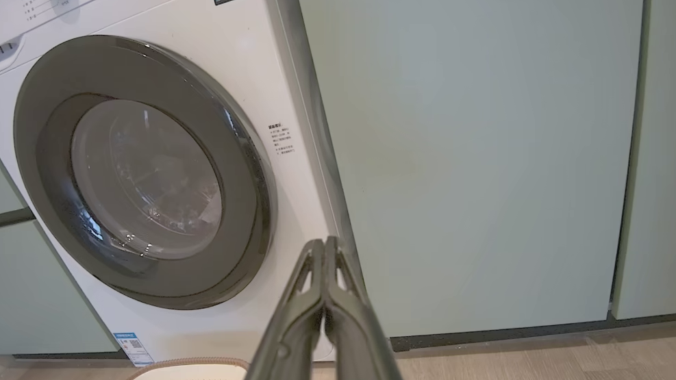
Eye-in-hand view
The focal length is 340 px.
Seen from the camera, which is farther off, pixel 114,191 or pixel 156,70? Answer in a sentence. I think pixel 114,191.
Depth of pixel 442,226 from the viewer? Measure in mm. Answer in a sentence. It's roughly 548 mm from the lens.
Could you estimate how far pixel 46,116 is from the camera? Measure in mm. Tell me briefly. 528 mm or so.
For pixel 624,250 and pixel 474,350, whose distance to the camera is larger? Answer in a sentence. That's pixel 474,350.
